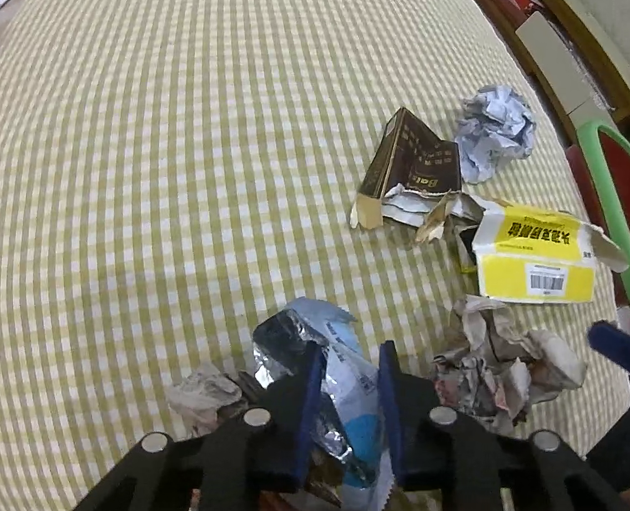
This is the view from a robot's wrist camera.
distance from camera to the spot at pixel [331, 253] (centimetres)	17.3
the spot at pixel [384, 230] z-depth (centimetres)	18.5
range to the spot at pixel [604, 66] (centimetres)	74.2
the spot at pixel [550, 14] depth value (centimetres)	90.2
